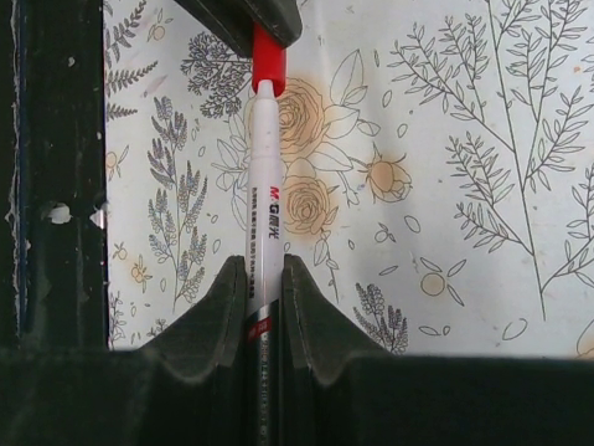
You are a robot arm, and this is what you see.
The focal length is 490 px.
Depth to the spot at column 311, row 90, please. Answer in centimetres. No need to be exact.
about 22 centimetres
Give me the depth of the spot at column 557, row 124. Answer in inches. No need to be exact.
about 7 inches
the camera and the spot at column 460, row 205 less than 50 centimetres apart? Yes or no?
yes
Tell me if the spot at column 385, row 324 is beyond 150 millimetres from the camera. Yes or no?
yes
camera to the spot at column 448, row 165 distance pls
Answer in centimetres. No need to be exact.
about 20 centimetres
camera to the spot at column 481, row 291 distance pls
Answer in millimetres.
about 195 millimetres
